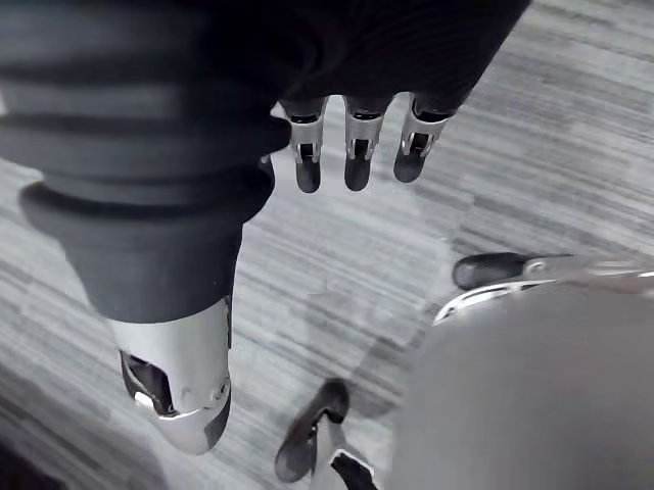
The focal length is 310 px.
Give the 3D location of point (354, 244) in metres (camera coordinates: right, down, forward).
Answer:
(0.065, -0.023, 0.569)

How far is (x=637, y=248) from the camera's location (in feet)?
1.576

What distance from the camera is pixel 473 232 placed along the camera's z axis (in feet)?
1.725

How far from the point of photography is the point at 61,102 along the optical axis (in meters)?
0.044

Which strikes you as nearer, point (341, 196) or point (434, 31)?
point (434, 31)

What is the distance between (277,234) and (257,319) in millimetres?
172

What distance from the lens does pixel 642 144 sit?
479mm

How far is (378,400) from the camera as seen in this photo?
555 millimetres

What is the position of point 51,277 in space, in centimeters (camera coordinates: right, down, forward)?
(-61.8, 4.8, 70.8)

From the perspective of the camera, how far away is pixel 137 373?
0.215 ft

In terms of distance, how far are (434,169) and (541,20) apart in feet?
0.982

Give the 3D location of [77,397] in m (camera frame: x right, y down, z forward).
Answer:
(-0.538, 0.314, 0.681)

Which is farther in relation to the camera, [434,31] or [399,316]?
[399,316]

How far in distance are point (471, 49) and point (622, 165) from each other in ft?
2.036

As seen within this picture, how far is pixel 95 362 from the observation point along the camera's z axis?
67.3 centimetres

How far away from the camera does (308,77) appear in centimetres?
6.4

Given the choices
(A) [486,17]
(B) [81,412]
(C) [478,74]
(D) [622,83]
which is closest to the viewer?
(A) [486,17]

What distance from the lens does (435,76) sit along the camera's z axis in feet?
0.258

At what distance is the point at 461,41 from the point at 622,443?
190mm

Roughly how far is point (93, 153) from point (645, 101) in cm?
74.2

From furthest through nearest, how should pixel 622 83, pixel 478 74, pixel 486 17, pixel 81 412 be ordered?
pixel 81 412 > pixel 622 83 > pixel 478 74 > pixel 486 17

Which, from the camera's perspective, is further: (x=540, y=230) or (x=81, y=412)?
(x=81, y=412)

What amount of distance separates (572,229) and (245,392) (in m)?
0.648
